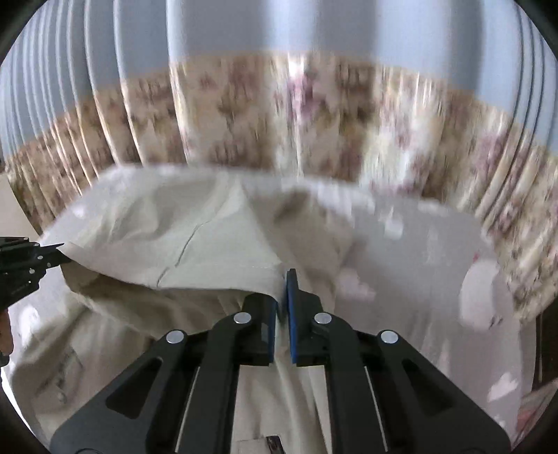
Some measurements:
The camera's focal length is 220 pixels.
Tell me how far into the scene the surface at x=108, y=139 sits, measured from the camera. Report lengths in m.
About 0.478 m
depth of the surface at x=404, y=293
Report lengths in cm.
About 23.0 cm
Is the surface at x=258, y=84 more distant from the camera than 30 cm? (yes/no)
Yes
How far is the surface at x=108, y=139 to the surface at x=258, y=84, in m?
About 0.495 m
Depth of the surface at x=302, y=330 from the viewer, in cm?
About 7.5 cm
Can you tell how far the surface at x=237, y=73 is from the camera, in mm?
About 384 mm
